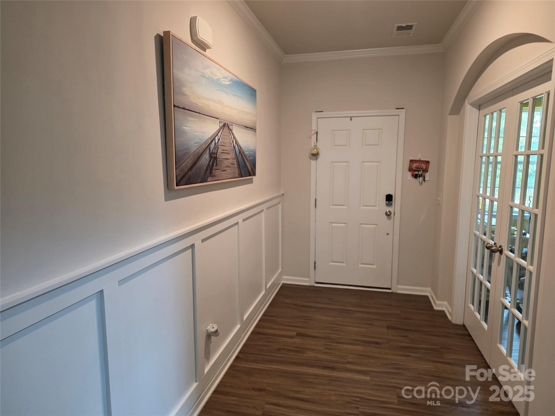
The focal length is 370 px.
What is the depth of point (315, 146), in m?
4.266
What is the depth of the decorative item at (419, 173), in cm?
411.4
